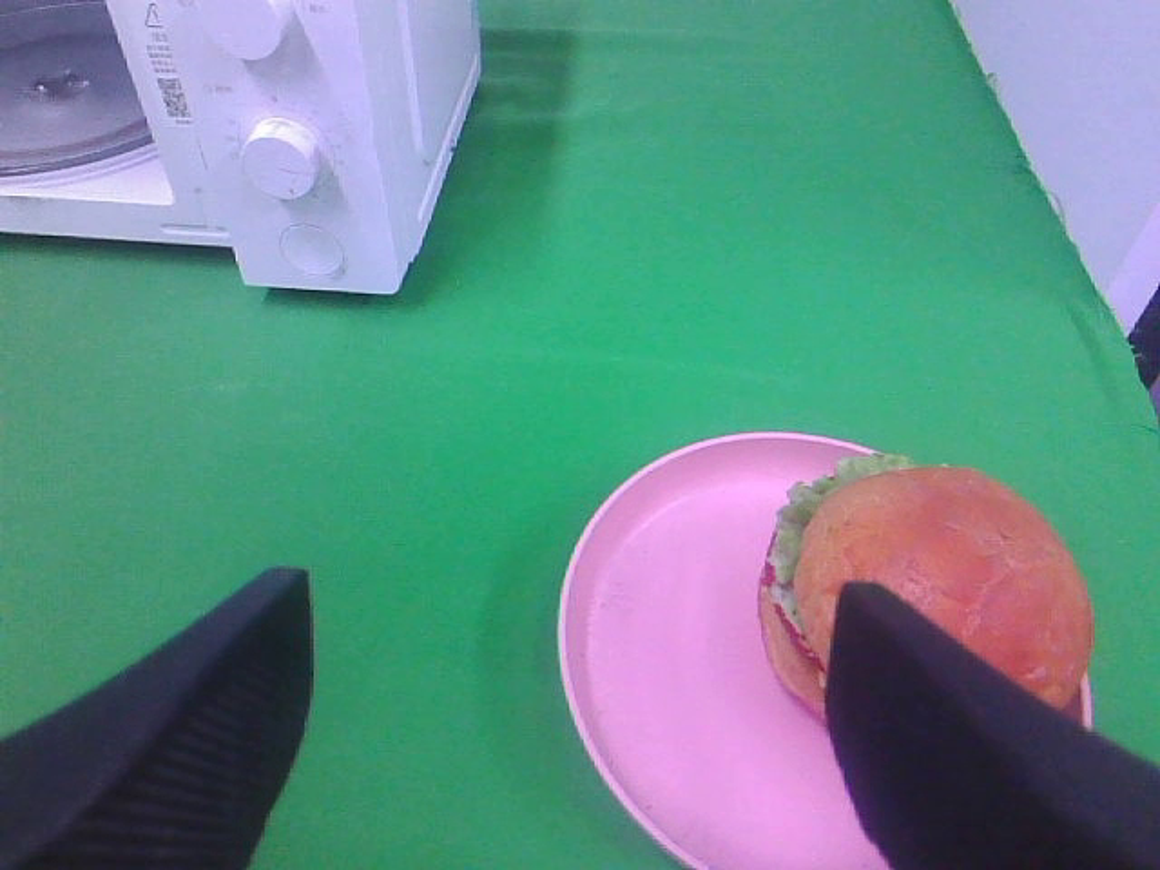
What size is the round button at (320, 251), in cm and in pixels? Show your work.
Actual size ≈ 3.5 cm
Edges: (281, 251), (343, 251)
Size in the image = 343 − 281 = 62 px
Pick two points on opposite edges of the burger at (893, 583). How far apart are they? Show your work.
Actual size ≈ 10.9 cm
Edges: (761, 588), (1081, 576)
Size in the image = √((1081 − 761)² + (588 − 576)²) = 320 px
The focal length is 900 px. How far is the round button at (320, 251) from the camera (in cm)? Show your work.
Distance from the camera = focal length × actual size ÷ size in the image = 900 × 3.5 ÷ 62 = 50.8 cm
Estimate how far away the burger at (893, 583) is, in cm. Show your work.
Distance from the camera = focal length × actual size ÷ size in the image = 900 × 10.9 ÷ 320 = 30.7 cm
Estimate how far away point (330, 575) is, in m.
0.414
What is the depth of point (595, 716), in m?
0.358
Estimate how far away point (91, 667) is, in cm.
38.2
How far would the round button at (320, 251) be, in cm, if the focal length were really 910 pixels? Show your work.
Distance from the camera = focal length × actual size ÷ size in the image = 910 × 3.5 ÷ 62 = 51.4 cm
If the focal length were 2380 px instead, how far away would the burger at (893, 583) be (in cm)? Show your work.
Distance from the camera = focal length × actual size ÷ size in the image = 2380 × 10.9 ÷ 320 = 81.1 cm
